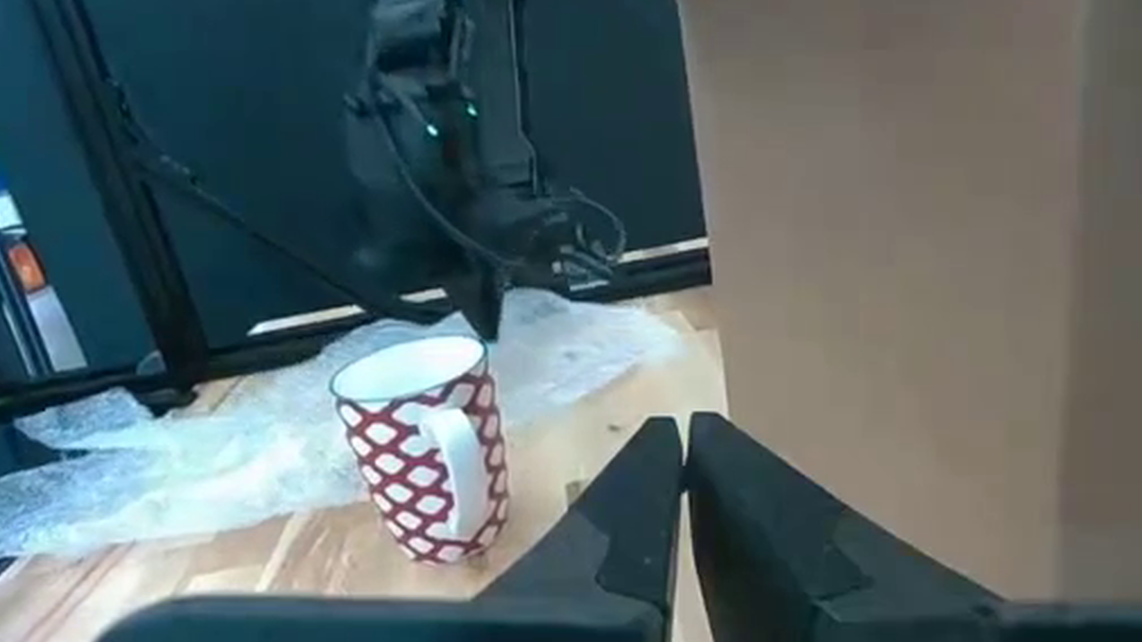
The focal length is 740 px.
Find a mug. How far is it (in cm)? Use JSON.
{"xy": [417, 405], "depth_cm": 36.8}
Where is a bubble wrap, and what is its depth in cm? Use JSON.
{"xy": [182, 473], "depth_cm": 56.1}
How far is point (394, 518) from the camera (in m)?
0.396
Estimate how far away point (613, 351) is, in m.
0.642
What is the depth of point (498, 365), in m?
0.655
